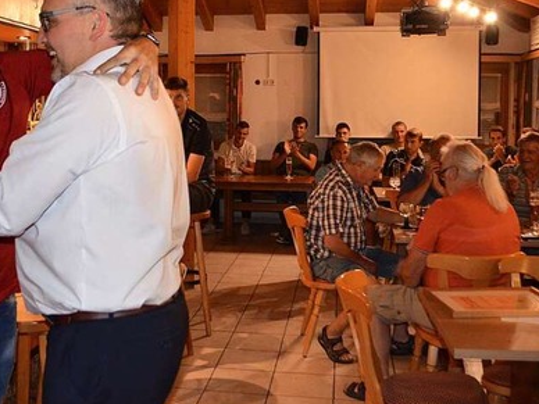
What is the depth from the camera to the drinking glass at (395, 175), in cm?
609.4
